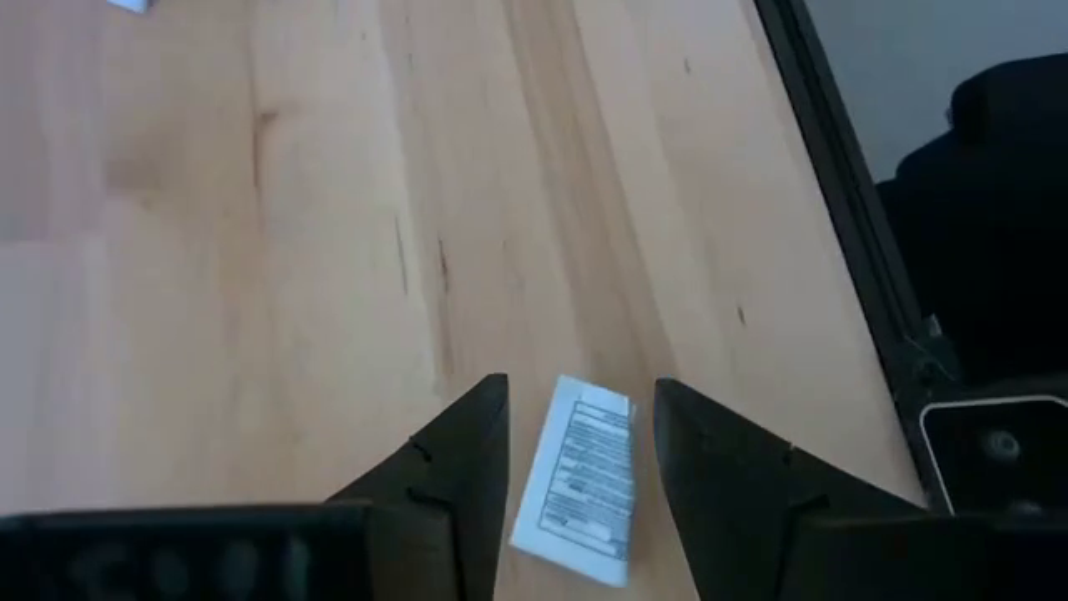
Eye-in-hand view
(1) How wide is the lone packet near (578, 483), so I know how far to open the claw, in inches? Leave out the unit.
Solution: 1.2
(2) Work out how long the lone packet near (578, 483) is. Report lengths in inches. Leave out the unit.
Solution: 2.0
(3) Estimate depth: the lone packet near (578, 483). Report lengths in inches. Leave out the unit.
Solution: 6.0
